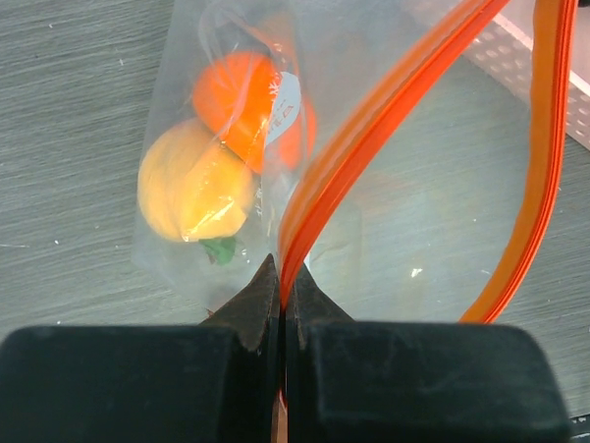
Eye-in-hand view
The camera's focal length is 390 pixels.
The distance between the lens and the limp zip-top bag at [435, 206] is 33.2 centimeters.
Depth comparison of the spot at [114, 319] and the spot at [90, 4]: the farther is the spot at [114, 319].
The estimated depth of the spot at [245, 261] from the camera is 33.0 centimeters.
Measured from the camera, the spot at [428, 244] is 33.9 centimeters away.
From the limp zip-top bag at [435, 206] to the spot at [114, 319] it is 29.6 centimeters.
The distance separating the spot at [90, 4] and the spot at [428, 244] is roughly 32.9 centimeters.
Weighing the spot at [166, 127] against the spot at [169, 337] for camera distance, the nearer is the spot at [169, 337].
